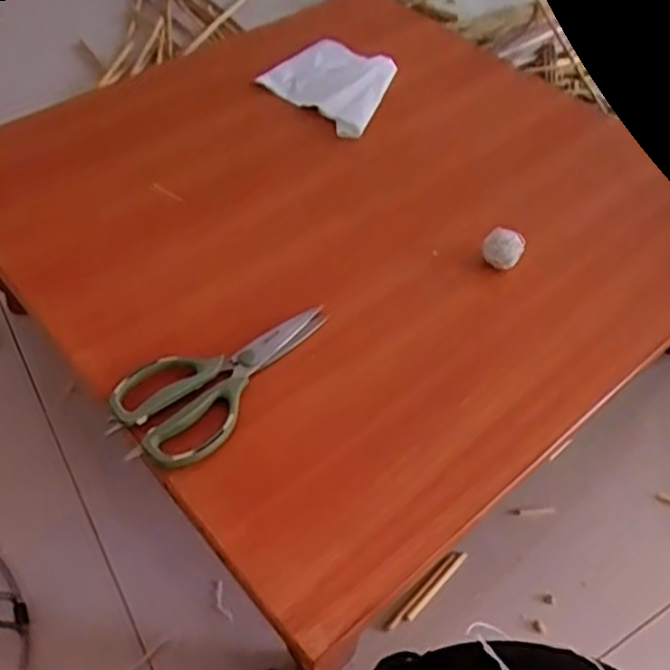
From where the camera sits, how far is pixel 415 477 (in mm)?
551

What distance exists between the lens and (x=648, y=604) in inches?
28.65

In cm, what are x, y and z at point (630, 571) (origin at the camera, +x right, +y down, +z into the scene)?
(31.9, 25.6, 75.3)

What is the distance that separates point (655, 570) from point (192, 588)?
1.624 feet

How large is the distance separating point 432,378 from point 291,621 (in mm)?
231

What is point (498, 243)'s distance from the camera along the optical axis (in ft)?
2.21

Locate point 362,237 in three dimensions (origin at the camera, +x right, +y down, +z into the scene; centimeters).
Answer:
(2.8, -10.0, 71.6)

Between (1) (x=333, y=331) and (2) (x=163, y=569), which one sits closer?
(1) (x=333, y=331)

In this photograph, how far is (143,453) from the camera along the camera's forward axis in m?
0.55

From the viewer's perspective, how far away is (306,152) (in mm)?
796

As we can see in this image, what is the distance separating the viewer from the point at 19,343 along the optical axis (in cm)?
97.3

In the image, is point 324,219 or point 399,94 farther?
point 399,94

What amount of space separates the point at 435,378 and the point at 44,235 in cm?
43.4

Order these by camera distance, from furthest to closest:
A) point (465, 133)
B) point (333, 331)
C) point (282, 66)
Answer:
point (282, 66), point (465, 133), point (333, 331)

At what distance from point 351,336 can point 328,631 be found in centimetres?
25.4

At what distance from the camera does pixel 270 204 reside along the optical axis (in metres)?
0.74

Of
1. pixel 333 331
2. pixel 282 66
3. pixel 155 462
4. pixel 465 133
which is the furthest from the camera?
pixel 282 66

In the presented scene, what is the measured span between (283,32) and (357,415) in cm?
57.7

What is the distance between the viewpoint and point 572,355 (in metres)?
0.63

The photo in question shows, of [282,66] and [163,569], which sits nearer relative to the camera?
[163,569]

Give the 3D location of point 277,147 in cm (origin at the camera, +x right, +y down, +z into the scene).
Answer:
(-6.5, -21.4, 79.4)

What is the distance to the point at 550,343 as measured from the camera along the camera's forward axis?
640 mm

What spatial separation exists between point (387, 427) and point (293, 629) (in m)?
0.17
